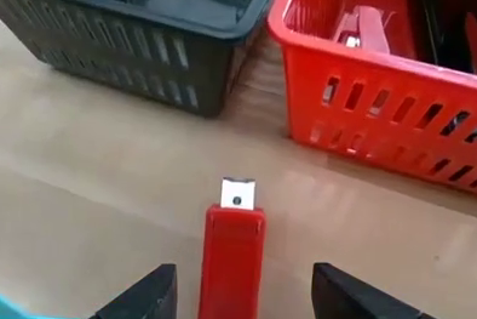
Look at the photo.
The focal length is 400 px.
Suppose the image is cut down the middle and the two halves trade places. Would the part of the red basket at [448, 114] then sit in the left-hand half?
yes
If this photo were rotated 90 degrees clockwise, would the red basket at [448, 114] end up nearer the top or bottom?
bottom
